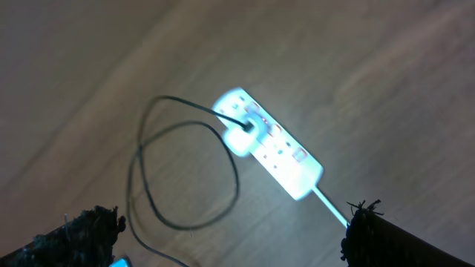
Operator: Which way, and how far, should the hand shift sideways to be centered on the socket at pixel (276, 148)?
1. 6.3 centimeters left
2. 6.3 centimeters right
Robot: 2. 6.3 centimeters right
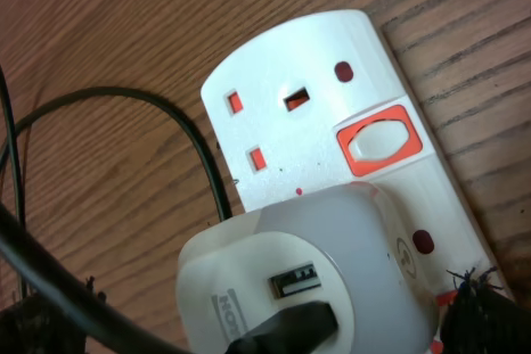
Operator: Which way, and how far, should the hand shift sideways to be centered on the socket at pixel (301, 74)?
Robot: 0.8 centimeters right.
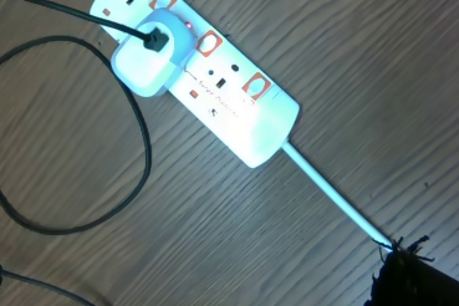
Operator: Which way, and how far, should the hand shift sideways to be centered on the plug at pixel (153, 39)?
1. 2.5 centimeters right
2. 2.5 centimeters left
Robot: 2. 2.5 centimeters left
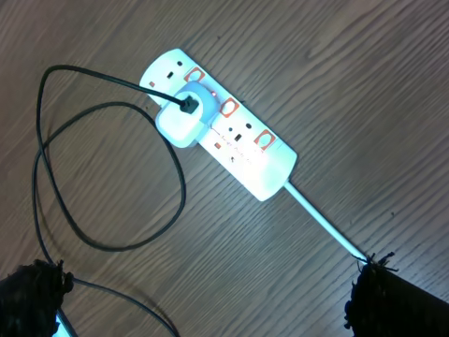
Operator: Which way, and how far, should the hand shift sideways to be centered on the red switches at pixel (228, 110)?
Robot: 1.8 centimeters right.
